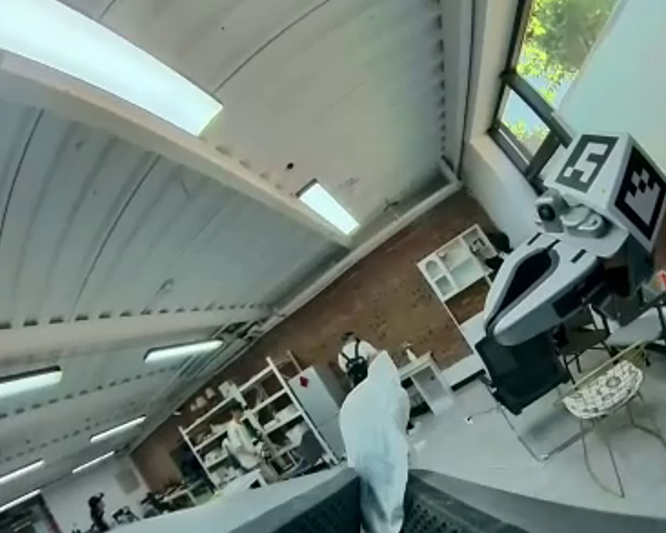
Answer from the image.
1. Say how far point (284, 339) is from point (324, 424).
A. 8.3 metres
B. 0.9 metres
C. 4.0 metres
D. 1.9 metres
D.
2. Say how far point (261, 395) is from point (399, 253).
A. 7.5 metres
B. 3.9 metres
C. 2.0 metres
B.
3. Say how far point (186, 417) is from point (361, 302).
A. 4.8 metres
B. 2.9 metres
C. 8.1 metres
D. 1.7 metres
A.
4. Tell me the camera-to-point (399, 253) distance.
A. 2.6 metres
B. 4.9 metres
B.
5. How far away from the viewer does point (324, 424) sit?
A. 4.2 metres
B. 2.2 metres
A.
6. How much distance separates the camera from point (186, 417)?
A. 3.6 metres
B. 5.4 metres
B.
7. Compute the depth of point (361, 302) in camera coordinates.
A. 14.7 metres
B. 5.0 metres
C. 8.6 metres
B.
